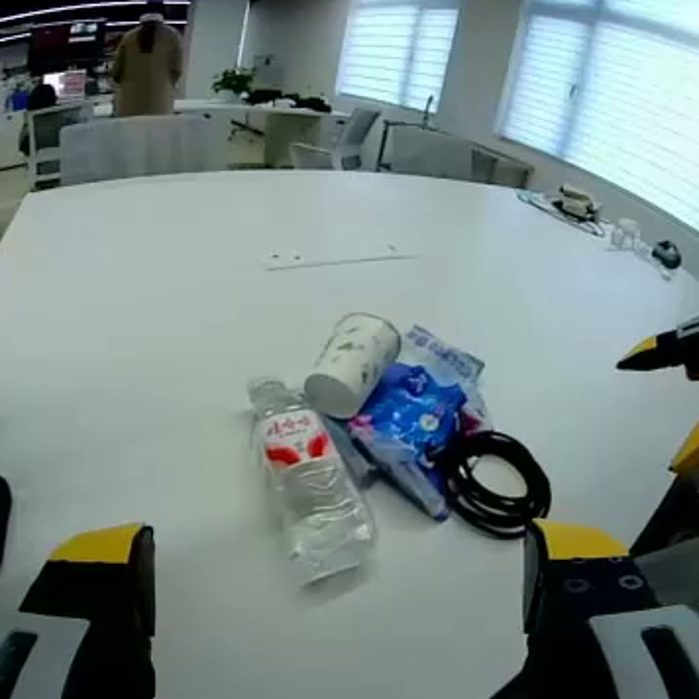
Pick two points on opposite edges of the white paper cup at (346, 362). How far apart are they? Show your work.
True size ~ 5.1 cm
Edge pixels: (324, 349), (377, 380)
Size in the image = sqrt((377 - 324)**2 + (380 - 349)**2) = 61 px
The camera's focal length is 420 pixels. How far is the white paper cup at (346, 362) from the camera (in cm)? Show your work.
Distance from the camera = focal length * true size / size in the image = 420 * 5.1 / 61 = 35.1 cm
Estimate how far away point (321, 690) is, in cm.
18.4
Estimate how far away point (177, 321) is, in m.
0.454
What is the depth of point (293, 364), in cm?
42.9
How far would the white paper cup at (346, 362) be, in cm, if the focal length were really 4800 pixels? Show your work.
Distance from the camera = focal length * true size / size in the image = 4800 * 5.1 / 61 = 401.3 cm
